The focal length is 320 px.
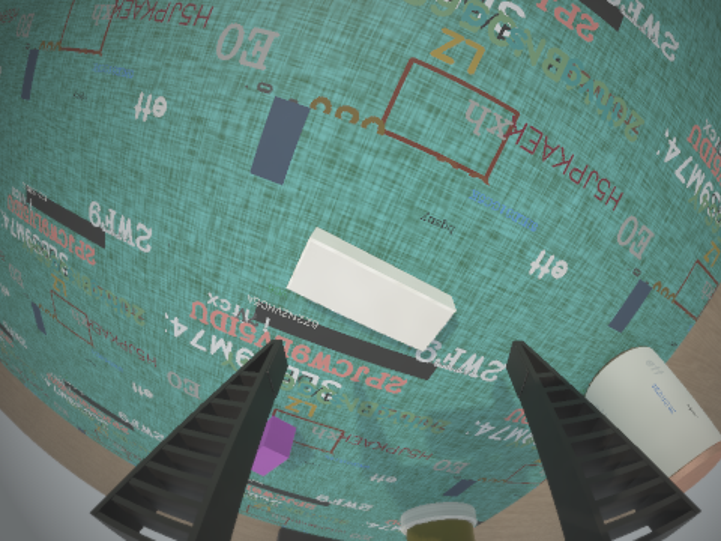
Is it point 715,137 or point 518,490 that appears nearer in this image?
point 715,137

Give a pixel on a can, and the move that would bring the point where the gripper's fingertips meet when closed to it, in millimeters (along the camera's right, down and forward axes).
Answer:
(657, 415), offset (166, 59, 8)

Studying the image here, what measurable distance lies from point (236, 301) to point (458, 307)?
12.9 cm

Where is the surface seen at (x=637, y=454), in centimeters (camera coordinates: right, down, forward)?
(7.3, 5.0, 5.4)

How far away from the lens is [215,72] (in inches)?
5.07

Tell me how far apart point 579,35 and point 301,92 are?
14.0 centimetres

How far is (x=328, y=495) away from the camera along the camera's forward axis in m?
0.29

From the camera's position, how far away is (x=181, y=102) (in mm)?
136

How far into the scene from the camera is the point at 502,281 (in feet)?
0.54

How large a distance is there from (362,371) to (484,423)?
4.25 inches

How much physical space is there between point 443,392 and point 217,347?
15.7 cm

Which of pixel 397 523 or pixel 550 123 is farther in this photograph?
pixel 397 523

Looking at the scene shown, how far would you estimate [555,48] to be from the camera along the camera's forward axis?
0.11 metres

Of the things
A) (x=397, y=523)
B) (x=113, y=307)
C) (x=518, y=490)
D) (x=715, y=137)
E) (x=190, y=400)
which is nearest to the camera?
(x=715, y=137)

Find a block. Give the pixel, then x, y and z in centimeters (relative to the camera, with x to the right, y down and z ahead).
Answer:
(370, 290), at (0.5, 1.0, 15.3)

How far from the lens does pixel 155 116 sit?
5.47 inches

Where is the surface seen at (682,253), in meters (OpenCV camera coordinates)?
(0.220, -0.012, 0.143)

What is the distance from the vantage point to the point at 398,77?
12.6 cm

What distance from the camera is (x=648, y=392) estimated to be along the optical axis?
0.14m
